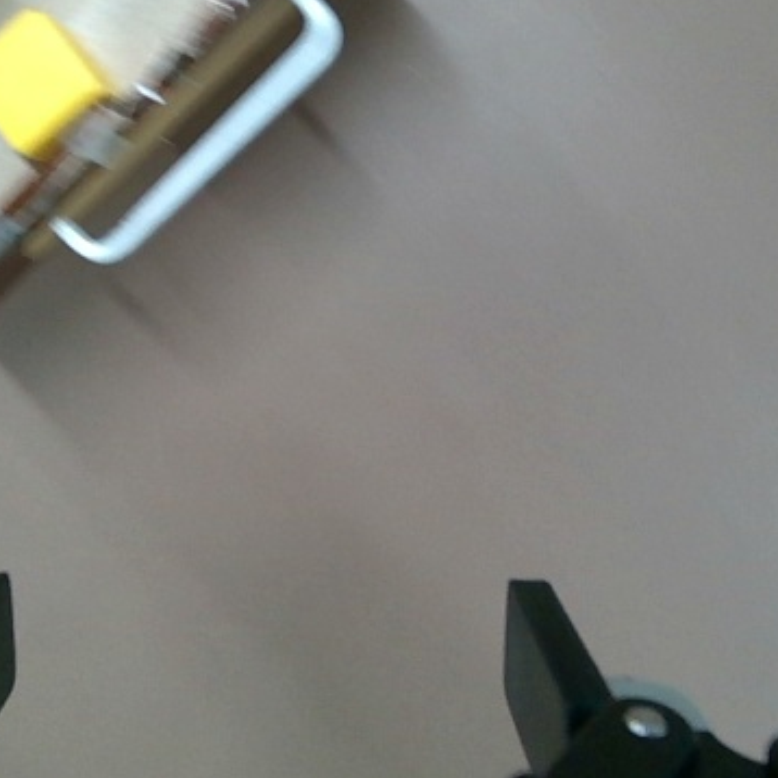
From the camera's view, to catch the block located at [31, 83] before it topples sideways into the handle, put the support on its left or right side?
[A] right
[B] left
A
Turn the photo upside down with a half-turn. Is the handle then to the right or left of the block located at [31, 83]?
[A] right
[B] left
B
